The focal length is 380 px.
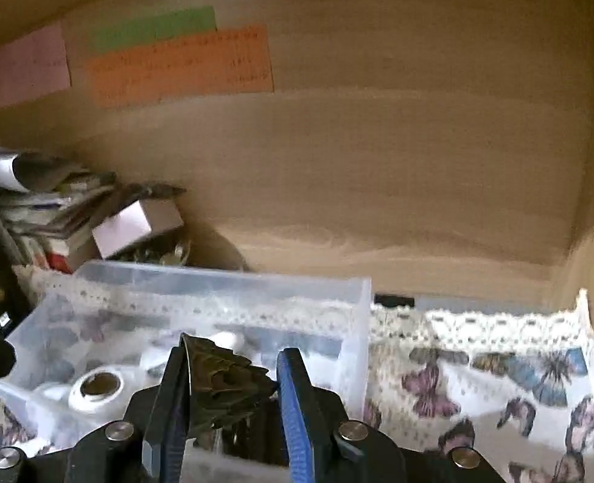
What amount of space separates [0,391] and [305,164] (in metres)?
0.324

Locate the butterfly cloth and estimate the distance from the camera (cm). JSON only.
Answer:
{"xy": [516, 402], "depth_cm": 24.2}

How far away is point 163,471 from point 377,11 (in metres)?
0.337

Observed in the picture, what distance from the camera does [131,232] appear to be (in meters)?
0.341

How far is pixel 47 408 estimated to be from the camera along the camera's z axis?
6.69 inches

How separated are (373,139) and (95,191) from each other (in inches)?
11.07

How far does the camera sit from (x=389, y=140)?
1.081 ft

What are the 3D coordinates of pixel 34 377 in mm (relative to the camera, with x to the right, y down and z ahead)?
(-223, 117, 251)

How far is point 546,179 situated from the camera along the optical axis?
0.305 m

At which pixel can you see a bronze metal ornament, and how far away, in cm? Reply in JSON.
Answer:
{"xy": [224, 377], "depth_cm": 11.9}

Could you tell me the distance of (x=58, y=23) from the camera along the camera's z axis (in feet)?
1.023

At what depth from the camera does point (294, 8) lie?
28.5 centimetres

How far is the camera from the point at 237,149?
0.362 metres

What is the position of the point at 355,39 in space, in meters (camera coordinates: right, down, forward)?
(0.057, -0.174, 0.290)

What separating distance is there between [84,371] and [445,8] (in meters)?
0.448

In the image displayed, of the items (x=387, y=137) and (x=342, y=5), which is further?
(x=387, y=137)

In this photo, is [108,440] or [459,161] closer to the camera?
[108,440]

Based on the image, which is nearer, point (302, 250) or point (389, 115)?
point (389, 115)

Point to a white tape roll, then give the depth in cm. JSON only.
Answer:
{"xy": [96, 390], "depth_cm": 22.2}

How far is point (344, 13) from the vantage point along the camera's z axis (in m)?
0.280
